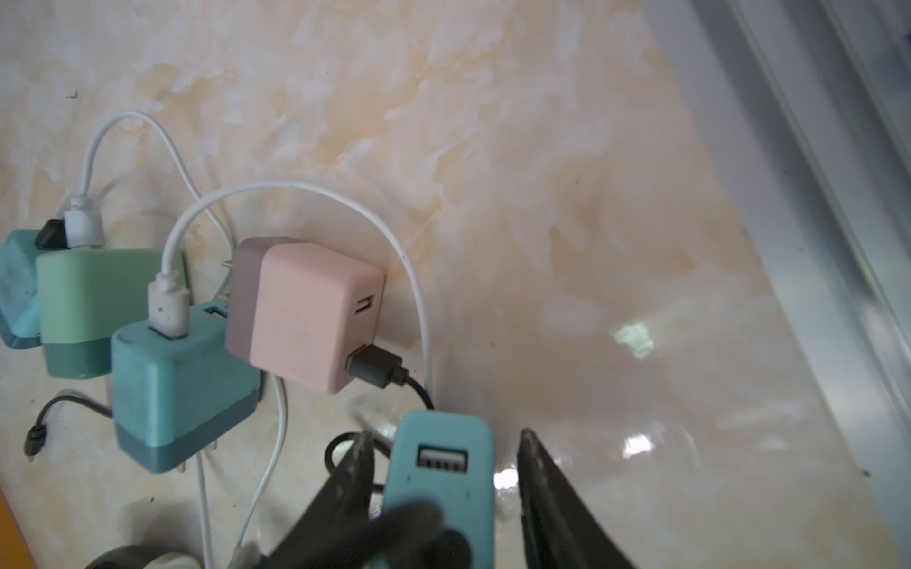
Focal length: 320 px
TCP lateral offset to the black plug @ x=375, y=364: Left: 0.9 in.
fingertip-to-teal charger @ x=185, y=390 distance: 3.5 in.
fingers to the black plug @ x=375, y=364 forward along the tool axis: 0.8 in.
